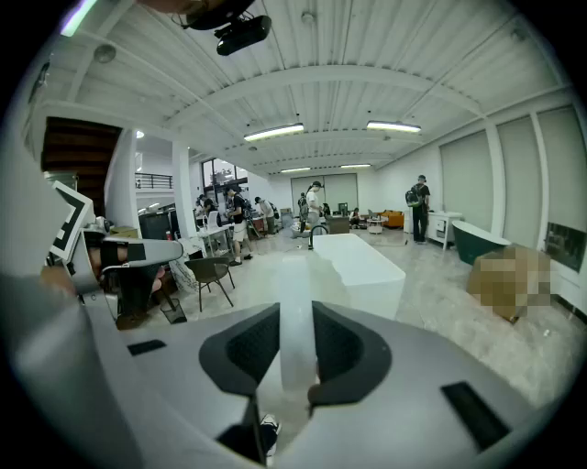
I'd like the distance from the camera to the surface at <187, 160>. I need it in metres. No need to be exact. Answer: 2.1
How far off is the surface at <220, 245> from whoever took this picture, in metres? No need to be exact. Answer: 3.4
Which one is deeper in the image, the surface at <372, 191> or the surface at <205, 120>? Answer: surface at <372, 191>
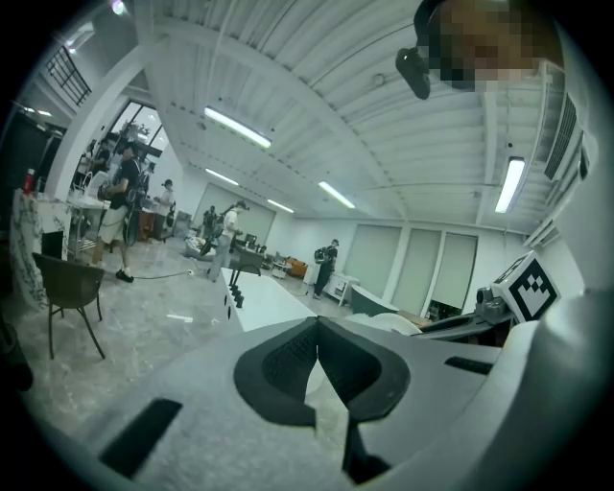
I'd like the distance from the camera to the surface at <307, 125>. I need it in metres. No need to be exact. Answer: 1.8
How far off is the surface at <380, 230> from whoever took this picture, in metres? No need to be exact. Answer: 4.1
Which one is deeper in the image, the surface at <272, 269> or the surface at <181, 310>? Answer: surface at <272, 269>
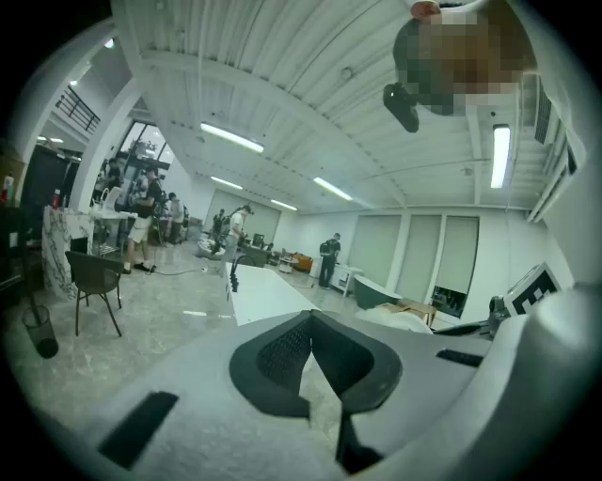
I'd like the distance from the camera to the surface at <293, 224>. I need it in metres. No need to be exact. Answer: 6.7
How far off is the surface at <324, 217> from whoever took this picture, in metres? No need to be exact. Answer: 5.8
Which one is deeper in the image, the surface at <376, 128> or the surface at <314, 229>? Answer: surface at <314, 229>
